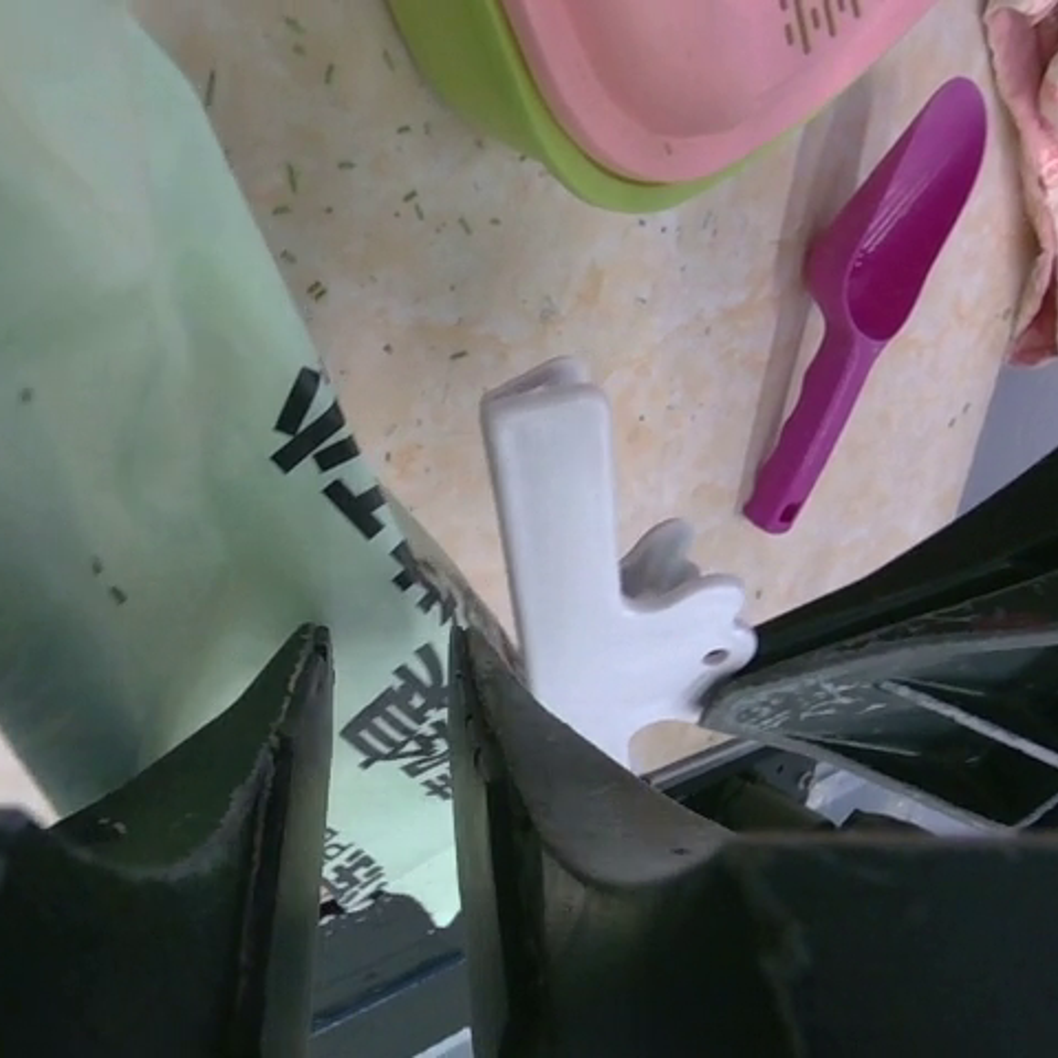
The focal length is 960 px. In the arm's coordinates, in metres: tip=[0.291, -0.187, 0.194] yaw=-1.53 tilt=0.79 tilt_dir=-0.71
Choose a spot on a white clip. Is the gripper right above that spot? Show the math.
White clip: pixel (631, 629)
Where the gripper would land: (371, 640)
Gap right in the picture ~ 0.056 m
Gap up in the picture ~ -0.010 m
Picture right, in the arm's axes = (cos(yaw), sin(yaw)) = (cos(-1.53), sin(-1.53)) = (0.041, -0.999)
Picture up, in the arm's axes = (-sin(yaw), cos(yaw)) = (0.999, 0.041)
Move = gap right * picture right + gap up * picture up = 0.056 * (0.041, -0.999) + (-0.010) * (0.999, 0.041) = (-0.008, -0.056) m
New position = tip + move = (0.291, -0.187) + (-0.008, -0.056) = (0.283, -0.243) m
Length of the move = sqrt((-0.008)**2 + (-0.056)**2) = 0.057 m
Lined up (within 0.02 m)? 0.057 >= 0.02, so no
